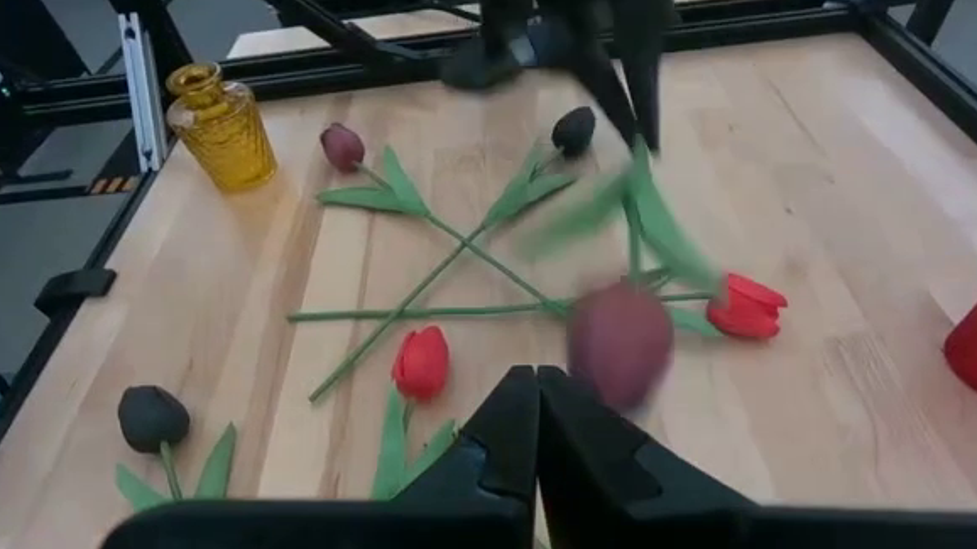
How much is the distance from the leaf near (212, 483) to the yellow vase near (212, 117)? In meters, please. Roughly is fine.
0.30 m
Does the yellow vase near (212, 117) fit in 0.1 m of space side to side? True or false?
True
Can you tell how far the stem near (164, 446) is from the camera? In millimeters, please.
323 mm
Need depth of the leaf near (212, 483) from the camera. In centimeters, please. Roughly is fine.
31 cm
